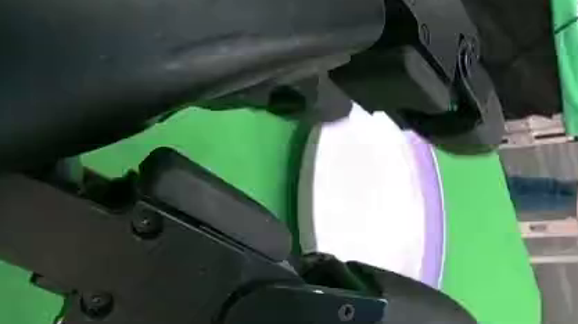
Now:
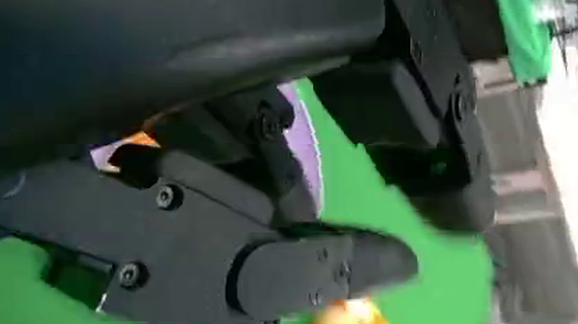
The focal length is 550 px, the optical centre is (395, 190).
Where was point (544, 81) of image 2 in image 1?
out of view
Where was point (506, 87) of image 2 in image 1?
[556, 140]
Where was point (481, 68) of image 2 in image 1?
[535, 120]
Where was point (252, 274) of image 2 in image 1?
moved
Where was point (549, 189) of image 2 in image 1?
out of view
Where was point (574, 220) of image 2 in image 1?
out of view
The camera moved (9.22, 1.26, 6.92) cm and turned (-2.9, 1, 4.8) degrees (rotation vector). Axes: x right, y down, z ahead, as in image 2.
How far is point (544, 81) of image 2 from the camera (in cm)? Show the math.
Match in image 1: out of view, so can't triangulate
Depth ≈ 113.6 cm
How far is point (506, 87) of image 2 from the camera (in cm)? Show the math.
Match in image 1: (556, 140)
Lens distortion: small
Corrected for the turn = (556, 140) rotated by (2.9, -1, -4.8) degrees = (541, 99)
Parallax in x = 541 − 506 = 35 px
Pixels from centre = 541 − 395 = 146 px
Depth = (focal length × move right − pixels from centre × move ahead) / parallax = (550 × 9.22 − 146 × 6.92) / 35 = (5071 − 1010.32) / 35 = 4060.68 / 35 = 116.0 cm
